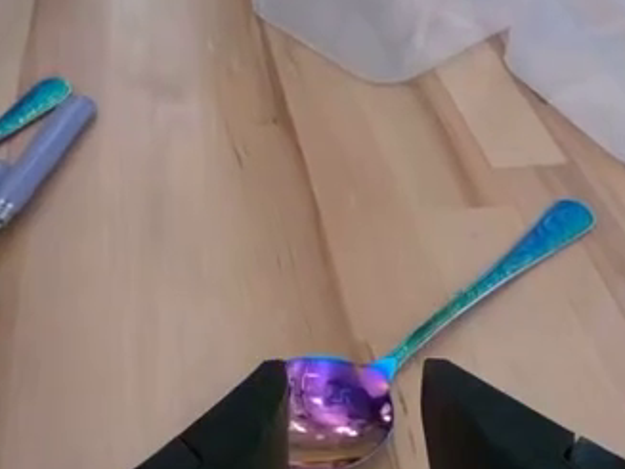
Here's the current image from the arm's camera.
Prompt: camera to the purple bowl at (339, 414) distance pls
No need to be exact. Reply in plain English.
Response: It's about 0.19 meters away.

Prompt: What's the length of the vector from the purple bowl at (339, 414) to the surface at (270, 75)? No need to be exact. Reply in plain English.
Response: Estimated: 0.22 meters.

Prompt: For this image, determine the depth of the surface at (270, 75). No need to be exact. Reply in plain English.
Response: The depth is 0.36 meters.

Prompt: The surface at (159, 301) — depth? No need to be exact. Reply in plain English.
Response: Maybe 0.25 meters.

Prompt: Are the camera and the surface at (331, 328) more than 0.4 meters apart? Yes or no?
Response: no

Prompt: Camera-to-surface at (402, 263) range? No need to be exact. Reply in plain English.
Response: Roughly 0.27 meters.

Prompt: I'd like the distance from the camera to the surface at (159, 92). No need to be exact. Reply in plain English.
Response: I'd estimate 0.34 meters.

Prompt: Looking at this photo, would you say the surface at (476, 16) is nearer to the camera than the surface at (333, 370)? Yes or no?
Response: no

